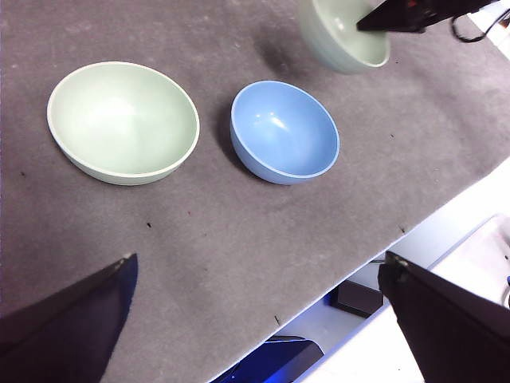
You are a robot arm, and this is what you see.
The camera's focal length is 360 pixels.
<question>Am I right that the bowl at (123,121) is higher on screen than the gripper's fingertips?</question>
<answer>Yes.</answer>
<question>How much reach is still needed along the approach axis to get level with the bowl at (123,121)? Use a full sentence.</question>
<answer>The along-axis distance from the fingertips to the bowl at (123,121) works out to 0.290 meters.</answer>
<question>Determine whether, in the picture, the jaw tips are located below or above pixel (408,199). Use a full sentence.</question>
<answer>In the picture, the jaw tips are below pixel (408,199).</answer>
